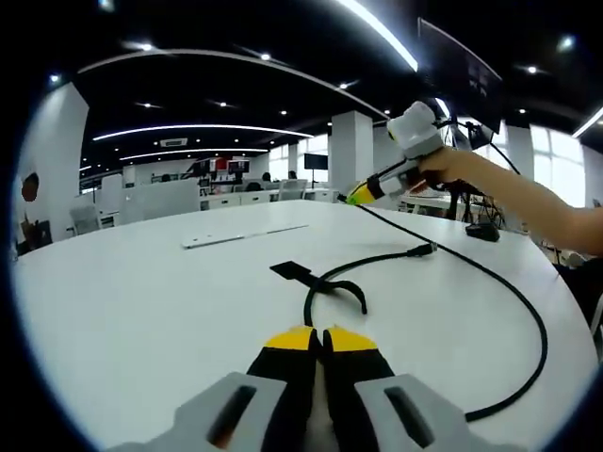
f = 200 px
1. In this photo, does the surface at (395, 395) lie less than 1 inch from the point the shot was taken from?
No
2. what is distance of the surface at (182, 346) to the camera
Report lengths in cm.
~10.3 centimetres
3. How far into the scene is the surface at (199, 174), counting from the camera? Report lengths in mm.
~4237 millimetres
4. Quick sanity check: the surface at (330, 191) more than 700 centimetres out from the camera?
No
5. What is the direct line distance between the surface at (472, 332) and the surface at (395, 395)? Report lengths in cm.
~12.3 centimetres
